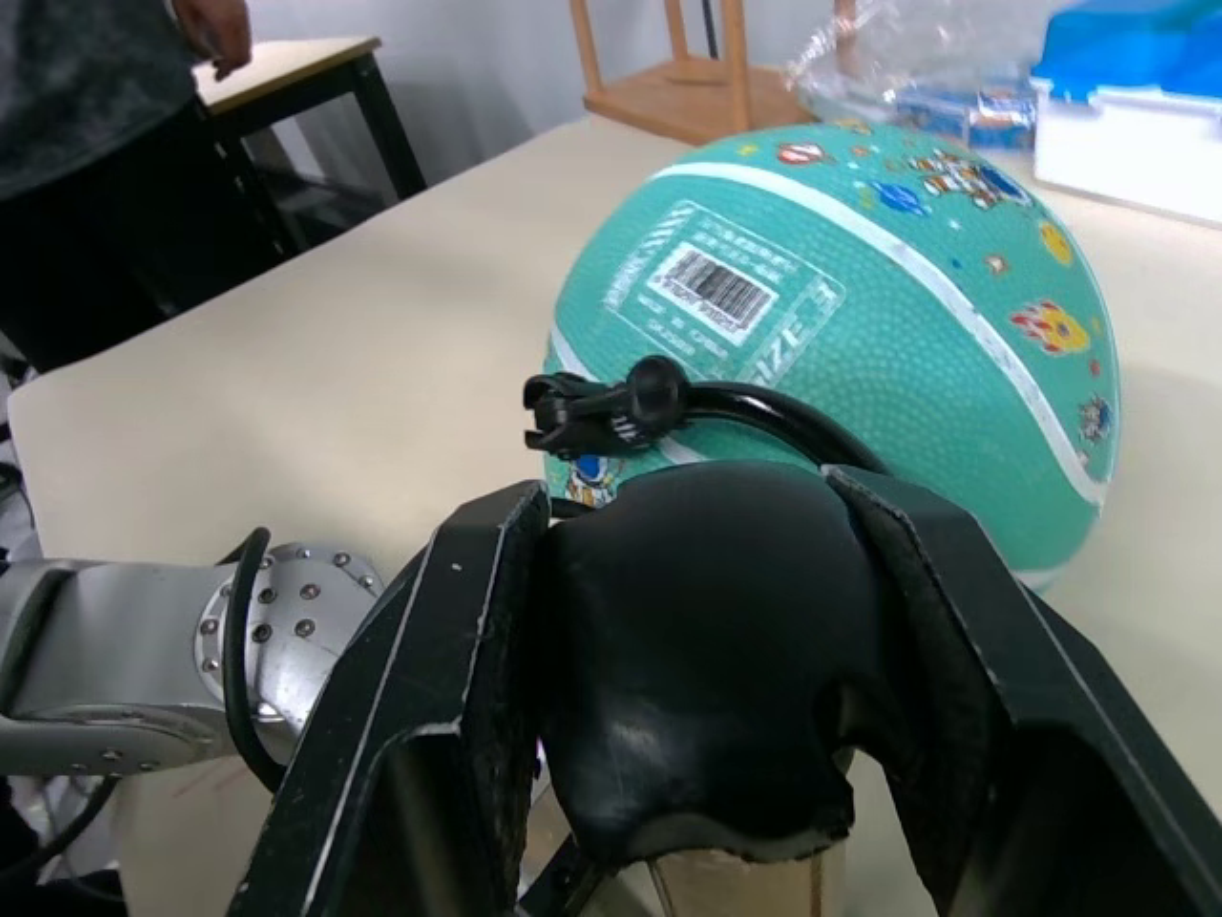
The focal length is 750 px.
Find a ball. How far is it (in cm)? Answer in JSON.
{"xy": [854, 268], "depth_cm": 17.3}
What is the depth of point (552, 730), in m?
0.071
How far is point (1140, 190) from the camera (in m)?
0.420
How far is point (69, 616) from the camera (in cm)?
22.6
